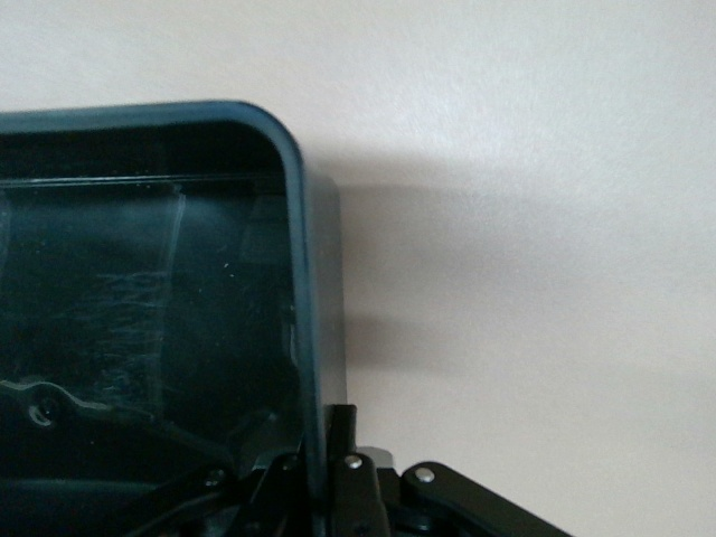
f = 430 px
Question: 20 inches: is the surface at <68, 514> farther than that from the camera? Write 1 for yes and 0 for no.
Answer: 0

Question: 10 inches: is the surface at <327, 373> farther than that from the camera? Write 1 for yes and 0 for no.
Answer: 0

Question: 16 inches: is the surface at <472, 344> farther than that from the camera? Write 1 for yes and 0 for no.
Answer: 0

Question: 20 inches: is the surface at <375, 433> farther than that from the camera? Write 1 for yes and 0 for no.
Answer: 0

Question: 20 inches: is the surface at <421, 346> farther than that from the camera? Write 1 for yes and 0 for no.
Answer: 0

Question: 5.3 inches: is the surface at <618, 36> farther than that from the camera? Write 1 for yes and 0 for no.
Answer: 1

